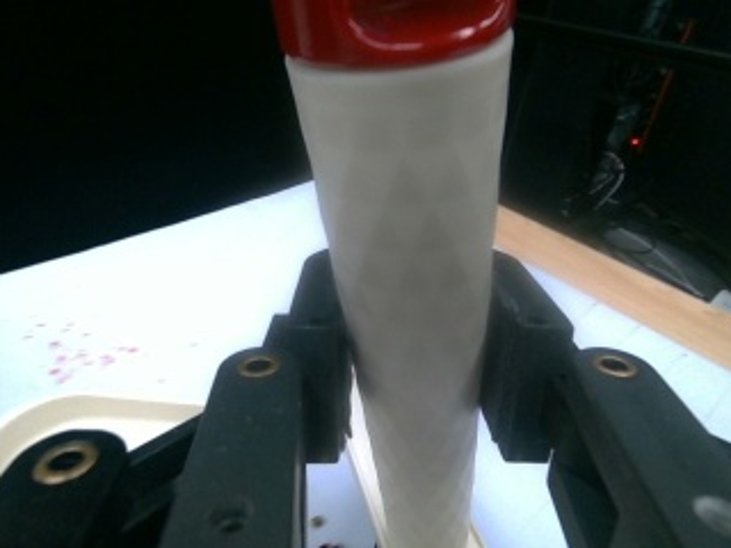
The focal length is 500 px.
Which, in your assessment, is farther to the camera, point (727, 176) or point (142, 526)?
point (727, 176)

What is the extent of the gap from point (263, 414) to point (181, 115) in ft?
3.070

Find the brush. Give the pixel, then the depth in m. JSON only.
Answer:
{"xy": [410, 263], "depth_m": 0.069}

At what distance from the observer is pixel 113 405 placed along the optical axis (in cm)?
23.7

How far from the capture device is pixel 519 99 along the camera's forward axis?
1292 mm

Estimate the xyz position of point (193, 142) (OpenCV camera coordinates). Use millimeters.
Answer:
(-320, -244, 922)

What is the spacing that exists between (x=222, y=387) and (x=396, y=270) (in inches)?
1.12

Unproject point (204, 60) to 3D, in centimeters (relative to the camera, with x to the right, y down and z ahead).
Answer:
(-28.6, -37.9, 87.8)

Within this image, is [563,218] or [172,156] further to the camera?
[563,218]

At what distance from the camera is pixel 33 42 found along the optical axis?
0.708 meters

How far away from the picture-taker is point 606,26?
138.9 cm

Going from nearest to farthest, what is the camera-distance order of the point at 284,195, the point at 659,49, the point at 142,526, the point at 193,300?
the point at 142,526 → the point at 193,300 → the point at 284,195 → the point at 659,49

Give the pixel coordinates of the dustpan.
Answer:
[33, 439]

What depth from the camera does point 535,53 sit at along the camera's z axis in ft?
4.031

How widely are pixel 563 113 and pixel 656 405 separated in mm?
1404

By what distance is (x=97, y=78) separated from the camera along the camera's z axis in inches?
30.62

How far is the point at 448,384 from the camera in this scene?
8.2 centimetres

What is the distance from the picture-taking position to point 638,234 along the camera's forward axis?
1799 millimetres

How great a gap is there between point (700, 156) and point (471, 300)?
182.2cm
